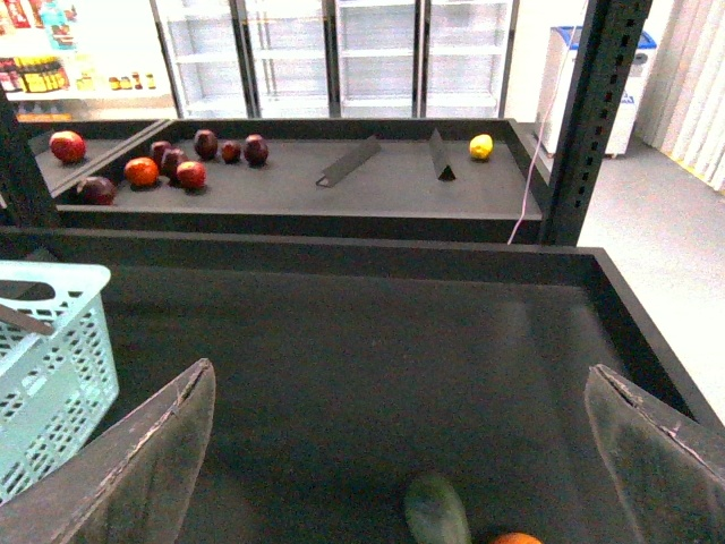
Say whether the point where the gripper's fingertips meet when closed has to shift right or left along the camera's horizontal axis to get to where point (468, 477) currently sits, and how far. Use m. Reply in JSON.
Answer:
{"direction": "right", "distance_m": 0.111}

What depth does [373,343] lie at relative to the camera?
69.9 centimetres

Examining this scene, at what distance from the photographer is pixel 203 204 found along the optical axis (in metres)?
1.109

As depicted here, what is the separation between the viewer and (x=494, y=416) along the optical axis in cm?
58.1

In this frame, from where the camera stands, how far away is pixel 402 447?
543 millimetres

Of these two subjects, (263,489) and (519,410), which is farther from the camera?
(519,410)

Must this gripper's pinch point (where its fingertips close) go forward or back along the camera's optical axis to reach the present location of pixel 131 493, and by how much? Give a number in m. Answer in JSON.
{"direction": "back", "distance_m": 0.032}

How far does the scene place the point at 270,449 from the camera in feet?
1.774

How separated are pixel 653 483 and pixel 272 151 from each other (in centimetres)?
147.6

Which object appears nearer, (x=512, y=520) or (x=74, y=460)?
(x=74, y=460)

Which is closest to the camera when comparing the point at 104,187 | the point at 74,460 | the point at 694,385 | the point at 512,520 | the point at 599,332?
the point at 74,460

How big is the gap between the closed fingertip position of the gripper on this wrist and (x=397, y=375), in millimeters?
556

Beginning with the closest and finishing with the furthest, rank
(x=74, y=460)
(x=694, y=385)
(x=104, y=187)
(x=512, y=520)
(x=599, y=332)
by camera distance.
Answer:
(x=74, y=460) < (x=512, y=520) < (x=694, y=385) < (x=599, y=332) < (x=104, y=187)

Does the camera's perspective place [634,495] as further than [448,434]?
No

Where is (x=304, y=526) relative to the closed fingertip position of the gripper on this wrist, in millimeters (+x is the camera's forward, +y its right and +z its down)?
(364, -68, 236)

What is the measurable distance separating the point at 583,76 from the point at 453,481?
610 mm

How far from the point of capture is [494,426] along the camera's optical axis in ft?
1.861

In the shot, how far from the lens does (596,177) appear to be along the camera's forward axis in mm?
771

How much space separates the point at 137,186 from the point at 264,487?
996 millimetres

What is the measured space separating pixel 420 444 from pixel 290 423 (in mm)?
166

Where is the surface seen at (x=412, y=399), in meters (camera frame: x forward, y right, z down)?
(0.606, 0.067, 0.164)

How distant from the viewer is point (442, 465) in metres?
0.521

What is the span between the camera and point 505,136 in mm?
1480

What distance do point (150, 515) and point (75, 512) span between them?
17 mm

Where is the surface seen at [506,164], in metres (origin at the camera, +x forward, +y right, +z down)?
(1.317, 0.422, -0.329)

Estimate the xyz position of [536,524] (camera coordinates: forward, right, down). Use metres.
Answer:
(0.459, 0.178, 0.254)

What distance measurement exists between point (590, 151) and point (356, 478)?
0.623 metres
